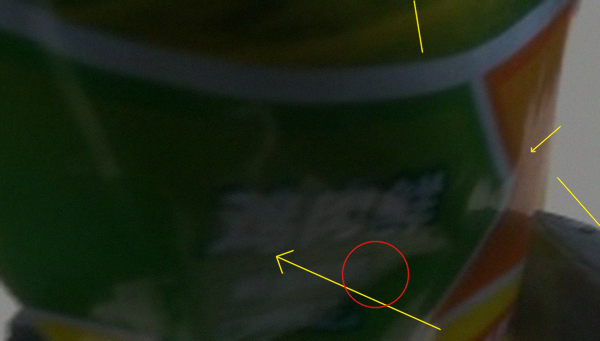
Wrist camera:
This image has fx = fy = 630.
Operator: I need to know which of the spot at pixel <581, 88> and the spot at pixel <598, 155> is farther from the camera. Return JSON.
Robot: {"result": "spot at pixel <581, 88>"}
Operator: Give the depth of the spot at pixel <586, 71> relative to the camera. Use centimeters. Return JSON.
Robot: {"result_cm": 35.1}
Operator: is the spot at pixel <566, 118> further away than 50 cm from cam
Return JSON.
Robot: {"result": false}
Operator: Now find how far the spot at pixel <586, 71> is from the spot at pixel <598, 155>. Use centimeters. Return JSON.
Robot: {"result_cm": 8.2}
